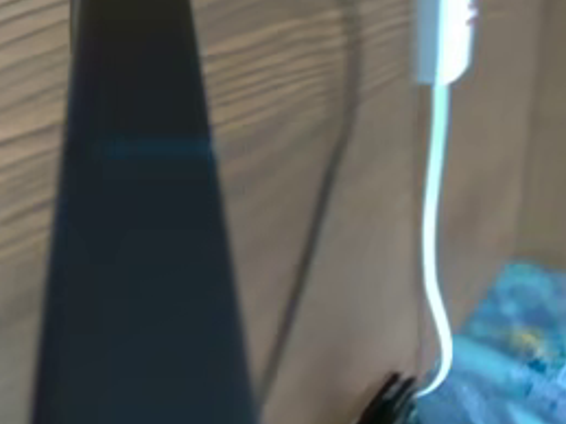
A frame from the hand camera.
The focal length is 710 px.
Pixel (184,189) and pixel (473,416): distance?
A) 223.4cm
B) 124.0cm
B) 124.0cm
How far into the scene is pixel (324,322), counting from the camera?
A) 243.9cm
B) 54.9cm
C) 26.1cm
D) 115.8cm
B) 54.9cm
whether pixel (184,189) is farther from the viewer than pixel (293,193)
A) Yes
B) No
B) No
How far does pixel (473,416) lie from the point of view of this shot?
A) 35.1cm
B) 230.2cm
C) 65.7cm
D) 123.0cm
D) 123.0cm
How much distance separates the camera from pixel (29,136)?
A) 26.4cm
B) 55.4cm
A) 26.4cm
How far is pixel (29,136) from pixel (324,322)?
A) 15.8cm
B) 33.1cm
B) 33.1cm
